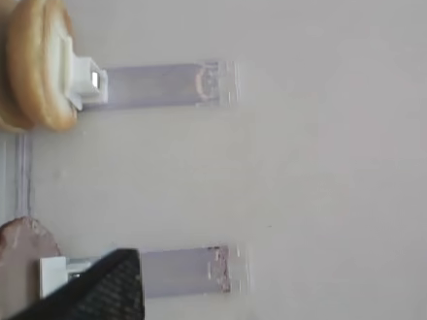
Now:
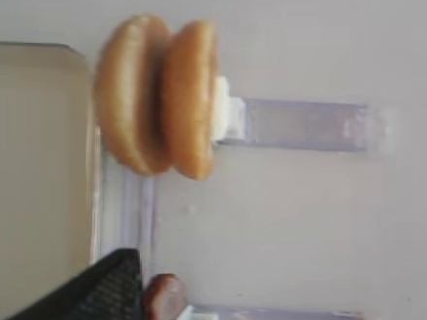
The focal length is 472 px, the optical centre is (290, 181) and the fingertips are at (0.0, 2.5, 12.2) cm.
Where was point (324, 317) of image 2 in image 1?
[193, 252]
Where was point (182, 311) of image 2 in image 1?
[52, 257]
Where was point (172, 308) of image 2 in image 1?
[33, 248]
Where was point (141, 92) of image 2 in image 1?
out of view
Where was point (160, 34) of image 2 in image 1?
[7, 3]
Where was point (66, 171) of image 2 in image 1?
out of view
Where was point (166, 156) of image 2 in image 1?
[18, 111]
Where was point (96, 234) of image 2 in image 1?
out of view
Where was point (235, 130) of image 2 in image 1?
[96, 95]
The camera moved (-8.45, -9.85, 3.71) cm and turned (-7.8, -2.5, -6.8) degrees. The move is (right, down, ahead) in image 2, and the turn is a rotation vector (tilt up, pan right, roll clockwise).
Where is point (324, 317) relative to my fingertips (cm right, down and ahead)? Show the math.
Match in image 1: (193, 252)
Lens distortion: small
With the camera's turn undone = (193, 252) rotated by (7.8, 2.5, 6.8) degrees = (211, 177)
Disparity in y = 177 - 317 = -140 px
Pixels from centre = 177 - 181 = -4 px
Depth = (focal length * move down - pixels from centre * move ahead) / disparity = (472 * (-9.85) - (-4) * 3.71) / (-140) = (-4649.2 - (-14.84)) / (-140) = -4634.36 / (-140) = 33.1 cm
Right of the camera = (x - centre x) * depth / focal length = (324 - 290) * 33.1 / 472 = 2.4 cm
Down from the camera = (y - centre y) * depth / focal length = (317 - 181) * 33.1 / 472 = 9.5 cm
Offset = (right, down, depth) - fingertips = (2.4, 9.5, 33.1) - (0.0, 2.5, 12.2) = (2.4, 7.0, 20.9) cm
Between the fingers? no
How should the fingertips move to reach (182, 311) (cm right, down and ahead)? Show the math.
Match in image 1: (52, 257)
Lens distortion: small
With the camera's turn undone = (52, 257) rotated by (7.8, 2.5, 6.8) degrees = (76, 165)
Disparity in y = 165 - 311 = -146 px
Pixels from centre = 165 - 181 = -16 px
Depth = (focal length * move down - pixels from centre * move ahead) / disparity = (472 * (-9.85) - (-16) * 3.71) / (-146) = (-4649.2 - (-59.36)) / (-146) = -4589.84 / (-146) = 31.4 cm
Right of the camera = (x - centre x) * depth / focal length = (182 - 290) * 31.4 / 472 = -7.2 cm
Down from the camera = (y - centre y) * depth / focal length = (311 - 181) * 31.4 / 472 = 8.6 cm
Offset = (right, down, depth) - fingertips = (-7.2, 8.6, 31.4) - (0.0, 2.5, 12.2) = (-7.2, 6.1, 19.2) cm
Between the fingers? no
